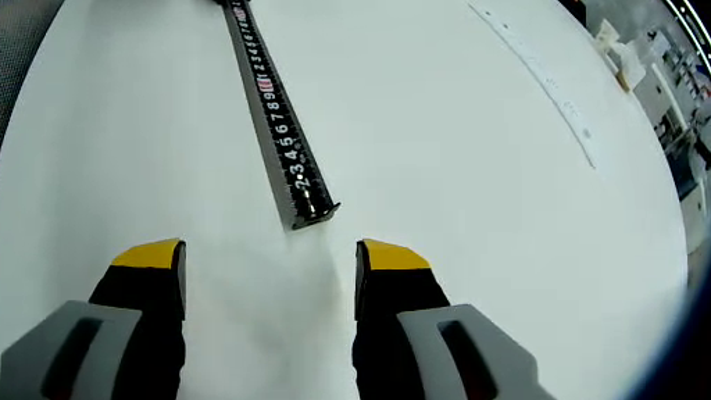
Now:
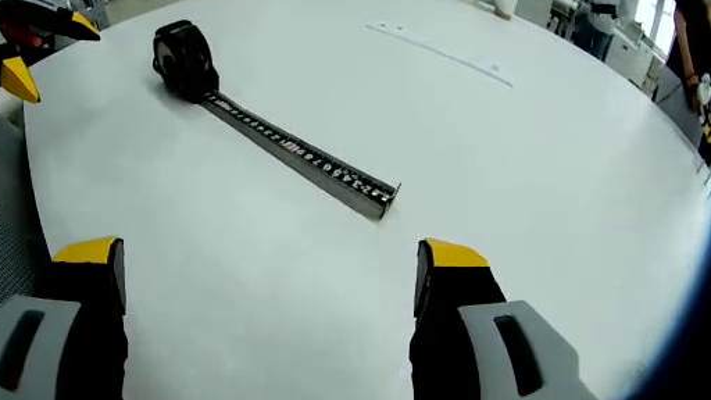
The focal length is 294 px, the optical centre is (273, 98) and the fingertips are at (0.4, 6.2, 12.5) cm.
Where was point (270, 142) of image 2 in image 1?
[250, 69]
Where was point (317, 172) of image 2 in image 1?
[266, 129]
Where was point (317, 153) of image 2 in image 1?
[285, 107]
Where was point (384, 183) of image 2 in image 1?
[325, 190]
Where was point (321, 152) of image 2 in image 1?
[290, 108]
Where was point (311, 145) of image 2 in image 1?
[287, 95]
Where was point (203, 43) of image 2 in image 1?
out of view
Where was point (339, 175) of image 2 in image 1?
[286, 146]
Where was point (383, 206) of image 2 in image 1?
[305, 217]
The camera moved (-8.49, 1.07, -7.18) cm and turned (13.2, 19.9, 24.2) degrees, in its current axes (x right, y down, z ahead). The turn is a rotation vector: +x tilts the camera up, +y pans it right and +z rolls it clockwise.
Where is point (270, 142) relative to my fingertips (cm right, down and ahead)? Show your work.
Match in image 1: (250, 69)
Lens distortion: small
Without the rotation = (250, 69) rotated by (-13.2, -19.9, -24.2) degrees = (146, 173)
Disparity in x = 146 - 270 = -124 px
Pixels from centre = 146 - 273 = -127 px
Depth = (focal length · move right - pixels from centre · move ahead) / disparity = (294 · (-8.49) - (-127) · (-7.18)) / (-124) = (-2496.06 - 911.86) / (-124) = -3407.92 / (-124) = 27.5 cm
Right of the camera = (x - centre x) · depth / focal length = (270 - 273) · 27.5 / 294 = -0.3 cm
Down from the camera = (y - centre y) · depth / focal length = (142 - 98) · 27.5 / 294 = 4.1 cm
From the fingertips = (right, down, depth) - fingertips = (-0.3, 4.1, 27.5) - (0.4, 6.2, 12.5) = (-0.7, -2.1, 15.0) cm
Between the fingers? no
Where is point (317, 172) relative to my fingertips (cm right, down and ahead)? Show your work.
Match in image 1: (266, 129)
Lens distortion: small
Without the rotation = (266, 129) rotated by (-13.2, -19.9, -24.2) degrees = (189, 227)
Disparity in x = 189 - 317 = -128 px
Pixels from centre = 189 - 273 = -84 px
Depth = (focal length · move right - pixels from centre · move ahead) / disparity = (294 · (-8.49) - (-84) · (-7.18)) / (-128) = (-2496.06 - 603.12) / (-128) = -3099.18 / (-128) = 24.2 cm
Right of the camera ≈ 3.7 cm
Down from the camera ≈ 6.3 cm
From the fingertips = (right, down, depth) - fingertips = (3.7, 6.3, 24.2) - (0.4, 6.2, 12.5) = (3.3, 0.1, 11.7) cm
Between the fingers? no
